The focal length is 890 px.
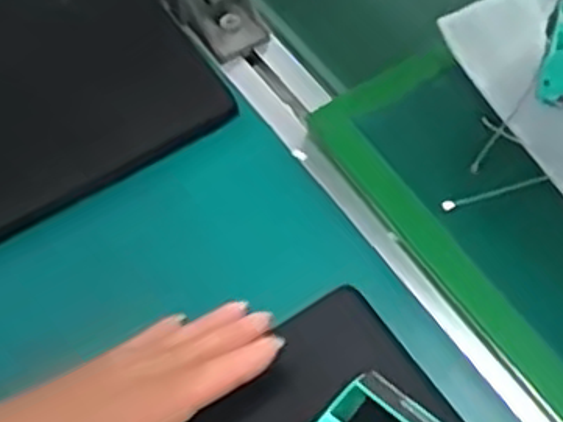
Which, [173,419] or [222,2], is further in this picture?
[222,2]

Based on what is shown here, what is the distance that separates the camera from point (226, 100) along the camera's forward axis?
0.487 metres

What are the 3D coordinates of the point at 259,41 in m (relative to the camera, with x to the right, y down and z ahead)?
(-0.012, -0.100, 0.530)

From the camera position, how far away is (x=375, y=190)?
468 millimetres

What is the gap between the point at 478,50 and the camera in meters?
0.485

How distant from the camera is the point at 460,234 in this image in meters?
0.439

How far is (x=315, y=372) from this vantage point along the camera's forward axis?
1.318ft

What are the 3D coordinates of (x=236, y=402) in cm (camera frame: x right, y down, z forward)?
(-1.9, 8.3, 39.3)

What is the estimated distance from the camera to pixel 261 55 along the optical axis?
20.99 inches

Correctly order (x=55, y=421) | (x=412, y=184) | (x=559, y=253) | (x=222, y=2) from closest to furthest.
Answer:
(x=55, y=421) < (x=559, y=253) < (x=412, y=184) < (x=222, y=2)

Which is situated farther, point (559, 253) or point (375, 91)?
point (375, 91)

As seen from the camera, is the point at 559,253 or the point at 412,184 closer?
the point at 559,253

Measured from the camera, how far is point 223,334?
40.5 centimetres

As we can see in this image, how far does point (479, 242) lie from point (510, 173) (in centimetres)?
4.5

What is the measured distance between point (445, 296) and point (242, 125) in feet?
0.481

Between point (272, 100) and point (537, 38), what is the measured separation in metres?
0.157

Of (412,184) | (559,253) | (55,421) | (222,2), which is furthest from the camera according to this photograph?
(222,2)

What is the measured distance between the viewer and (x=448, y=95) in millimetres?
480

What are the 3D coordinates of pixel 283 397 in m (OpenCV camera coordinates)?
(0.001, 0.082, 0.395)

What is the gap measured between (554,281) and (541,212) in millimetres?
36

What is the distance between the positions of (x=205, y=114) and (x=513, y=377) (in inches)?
8.35

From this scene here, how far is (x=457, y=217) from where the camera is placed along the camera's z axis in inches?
17.50

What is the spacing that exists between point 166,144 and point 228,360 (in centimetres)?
15.4
